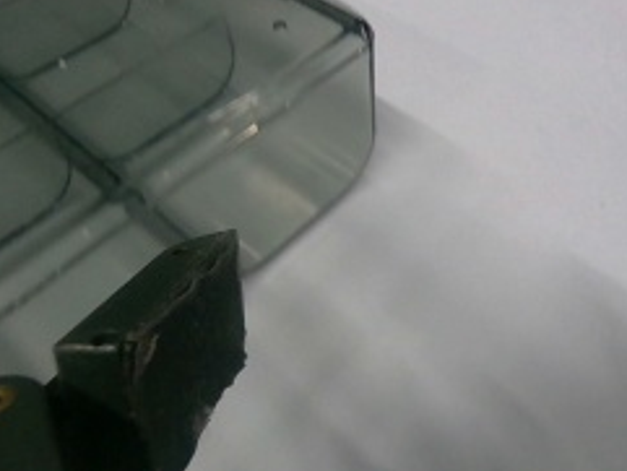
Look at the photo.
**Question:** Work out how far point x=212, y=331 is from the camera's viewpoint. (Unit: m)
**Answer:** The camera is 0.086 m from point x=212, y=331.

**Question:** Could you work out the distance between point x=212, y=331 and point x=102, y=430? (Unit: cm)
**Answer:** Around 2.2 cm, point to point.

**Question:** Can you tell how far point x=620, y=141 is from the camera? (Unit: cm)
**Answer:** 16.9 cm.

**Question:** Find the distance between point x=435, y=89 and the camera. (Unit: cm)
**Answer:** About 19.2 cm from the camera.

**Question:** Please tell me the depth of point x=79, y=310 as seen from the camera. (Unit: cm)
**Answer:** About 15.6 cm.

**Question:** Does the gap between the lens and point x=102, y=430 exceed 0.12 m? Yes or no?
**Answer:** No.

